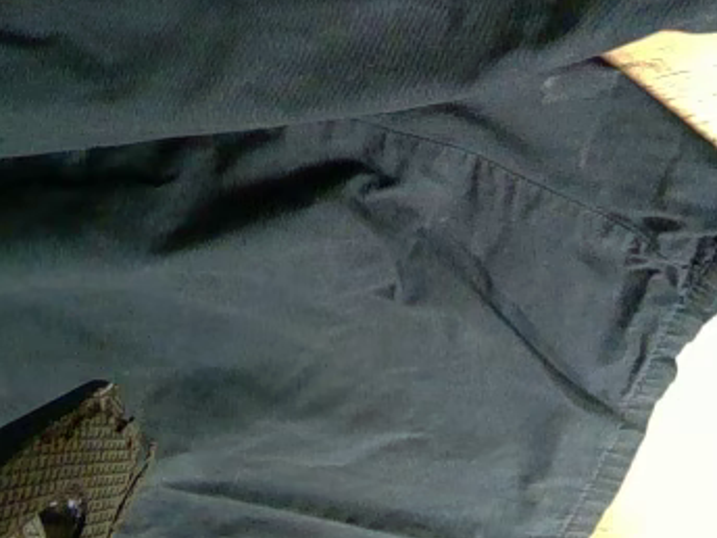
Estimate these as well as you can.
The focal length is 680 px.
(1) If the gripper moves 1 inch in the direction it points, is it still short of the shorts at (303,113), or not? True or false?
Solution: True.
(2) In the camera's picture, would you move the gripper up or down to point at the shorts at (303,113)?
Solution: Up.
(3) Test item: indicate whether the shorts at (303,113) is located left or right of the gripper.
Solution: Left.
